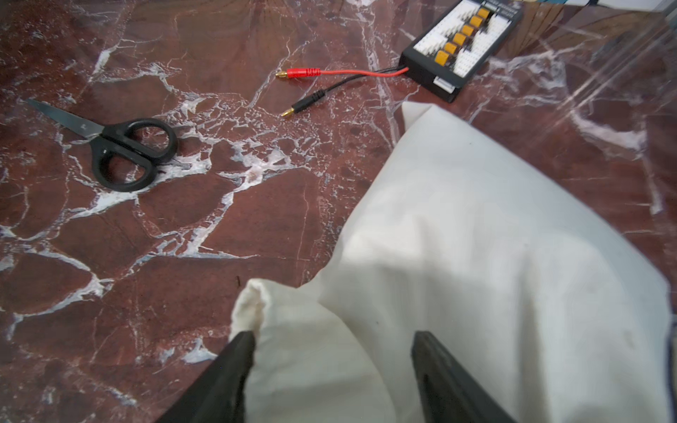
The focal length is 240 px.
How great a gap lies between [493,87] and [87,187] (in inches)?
15.44

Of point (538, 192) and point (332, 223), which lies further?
point (332, 223)

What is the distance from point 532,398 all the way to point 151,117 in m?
0.323

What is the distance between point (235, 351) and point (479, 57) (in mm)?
305

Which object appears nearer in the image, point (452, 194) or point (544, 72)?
point (452, 194)

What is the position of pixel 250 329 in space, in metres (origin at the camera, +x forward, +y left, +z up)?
(0.088, 0.031, -0.042)

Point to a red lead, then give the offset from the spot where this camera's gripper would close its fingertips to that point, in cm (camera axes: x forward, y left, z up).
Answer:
[304, 72], offset (14.9, 3.0, 18.0)

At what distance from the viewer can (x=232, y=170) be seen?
20.8 centimetres

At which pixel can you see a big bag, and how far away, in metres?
(494, 256), 0.100 metres

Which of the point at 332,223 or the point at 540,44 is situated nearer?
the point at 332,223

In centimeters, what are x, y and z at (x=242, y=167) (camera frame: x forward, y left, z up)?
(20.9, 8.0, 3.3)

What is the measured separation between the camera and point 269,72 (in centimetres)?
25.2

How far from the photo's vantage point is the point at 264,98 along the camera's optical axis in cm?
23.8

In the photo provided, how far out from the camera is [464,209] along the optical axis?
4.31 inches

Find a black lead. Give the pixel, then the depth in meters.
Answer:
(309,101), 0.230 meters

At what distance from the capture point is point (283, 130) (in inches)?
8.84

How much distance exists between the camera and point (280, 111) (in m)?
0.233

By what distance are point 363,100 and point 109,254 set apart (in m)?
0.249

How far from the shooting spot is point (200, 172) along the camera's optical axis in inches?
8.15

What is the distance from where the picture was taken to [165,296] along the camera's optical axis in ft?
0.557
